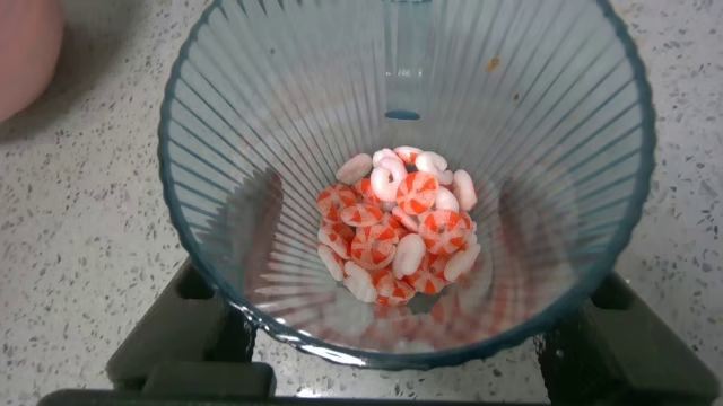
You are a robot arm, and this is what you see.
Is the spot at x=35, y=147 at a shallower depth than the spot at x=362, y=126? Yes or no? no
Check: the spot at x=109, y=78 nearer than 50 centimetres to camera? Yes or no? yes
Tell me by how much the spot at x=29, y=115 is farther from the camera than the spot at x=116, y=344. About 4.2 centimetres.
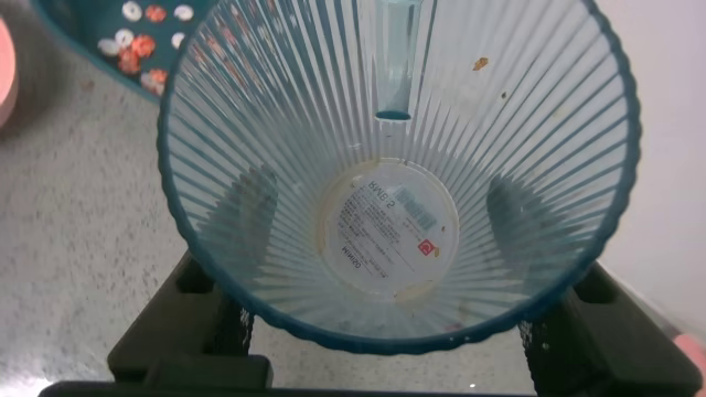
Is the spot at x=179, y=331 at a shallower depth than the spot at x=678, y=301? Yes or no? yes
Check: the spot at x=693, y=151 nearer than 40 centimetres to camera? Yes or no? no
